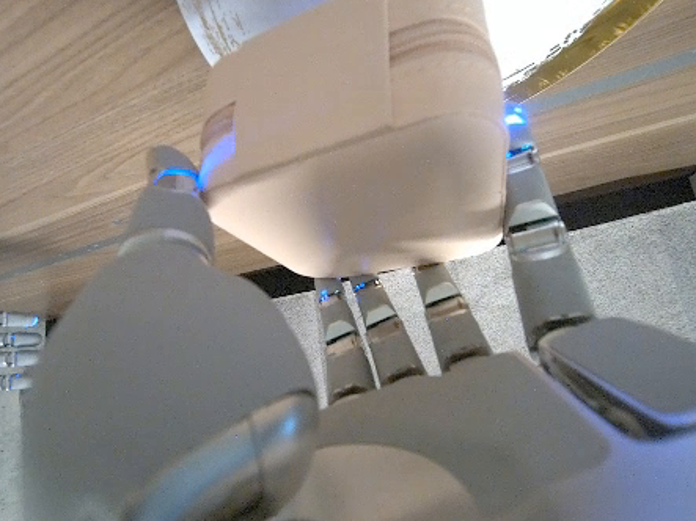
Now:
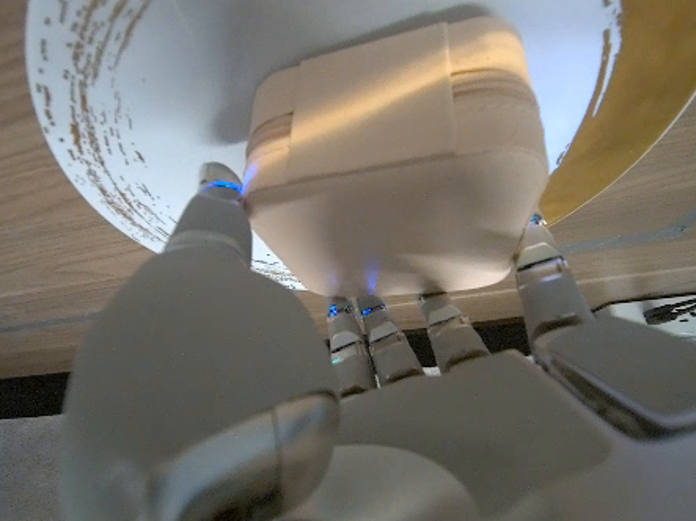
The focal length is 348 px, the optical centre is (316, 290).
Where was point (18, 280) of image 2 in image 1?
[136, 169]
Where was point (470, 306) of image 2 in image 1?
[558, 170]
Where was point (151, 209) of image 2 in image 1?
hidden
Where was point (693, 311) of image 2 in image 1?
out of view
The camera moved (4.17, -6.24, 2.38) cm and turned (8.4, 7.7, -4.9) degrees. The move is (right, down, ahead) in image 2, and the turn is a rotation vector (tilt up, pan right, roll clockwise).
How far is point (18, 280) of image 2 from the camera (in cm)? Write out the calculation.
Same point in image 1: (136, 169)
Lens distortion: small, but non-square pixels can throw off triangulation
Depth by eye ≈ 27.6 cm
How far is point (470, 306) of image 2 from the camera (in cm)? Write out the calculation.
Same point in image 1: (558, 170)
Lens distortion: small, but non-square pixels can throw off triangulation
Depth by eye ≈ 42.9 cm
